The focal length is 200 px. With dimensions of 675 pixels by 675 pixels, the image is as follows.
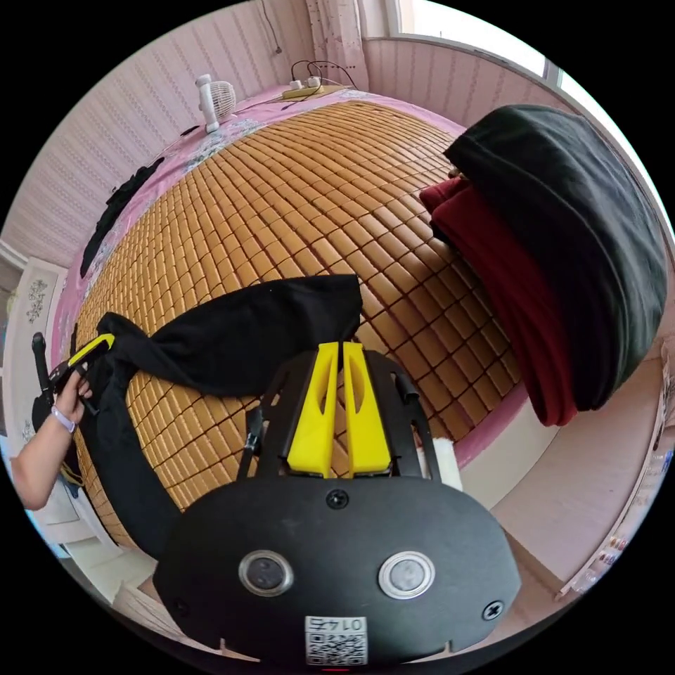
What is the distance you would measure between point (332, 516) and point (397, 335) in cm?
18.2

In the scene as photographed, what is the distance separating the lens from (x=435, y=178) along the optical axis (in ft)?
0.82

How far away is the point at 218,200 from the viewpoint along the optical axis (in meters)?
0.29

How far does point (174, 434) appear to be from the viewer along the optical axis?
0.659 feet

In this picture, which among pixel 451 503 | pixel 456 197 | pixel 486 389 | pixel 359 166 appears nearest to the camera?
pixel 451 503

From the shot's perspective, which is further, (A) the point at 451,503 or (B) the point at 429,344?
(B) the point at 429,344

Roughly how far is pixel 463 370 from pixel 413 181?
0.997 feet

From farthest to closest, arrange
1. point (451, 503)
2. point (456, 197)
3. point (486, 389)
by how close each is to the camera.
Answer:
point (486, 389), point (456, 197), point (451, 503)

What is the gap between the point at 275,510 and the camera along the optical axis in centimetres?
4.0

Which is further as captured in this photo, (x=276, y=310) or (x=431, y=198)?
(x=276, y=310)

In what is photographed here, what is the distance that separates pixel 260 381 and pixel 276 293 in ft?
0.34

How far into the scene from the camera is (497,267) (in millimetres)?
111

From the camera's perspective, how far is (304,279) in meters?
0.22

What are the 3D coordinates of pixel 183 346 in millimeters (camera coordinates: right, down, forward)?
(-216, 4, 223)

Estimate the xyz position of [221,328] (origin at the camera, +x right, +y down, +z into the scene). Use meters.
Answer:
(-0.148, -0.018, 0.221)

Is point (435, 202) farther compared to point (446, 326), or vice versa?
point (446, 326)

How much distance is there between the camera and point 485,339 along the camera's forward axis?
0.19 meters

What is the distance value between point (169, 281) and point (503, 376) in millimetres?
515

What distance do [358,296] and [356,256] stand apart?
54 millimetres

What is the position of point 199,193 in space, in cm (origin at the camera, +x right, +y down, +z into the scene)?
(-32.8, -35.3, 31.0)

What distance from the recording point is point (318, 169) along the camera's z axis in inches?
10.70

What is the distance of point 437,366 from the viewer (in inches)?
7.55

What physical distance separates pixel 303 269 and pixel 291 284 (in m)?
0.03
